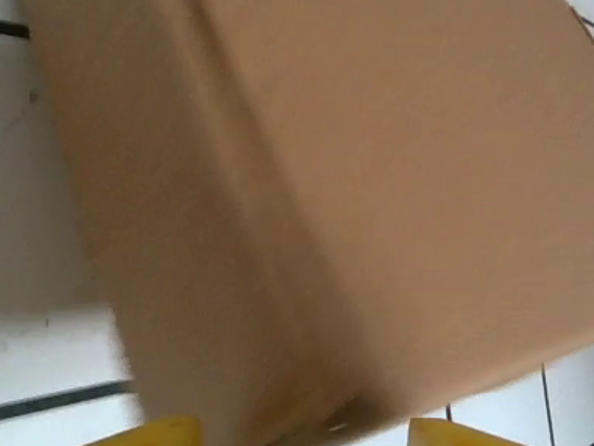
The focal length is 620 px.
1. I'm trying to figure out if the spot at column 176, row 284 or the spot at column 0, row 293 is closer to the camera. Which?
spot at column 176, row 284
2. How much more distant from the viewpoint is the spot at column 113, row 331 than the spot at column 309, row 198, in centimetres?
6.1
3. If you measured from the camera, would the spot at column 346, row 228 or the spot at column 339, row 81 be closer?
spot at column 346, row 228
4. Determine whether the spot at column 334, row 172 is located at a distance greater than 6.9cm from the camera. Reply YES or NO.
YES
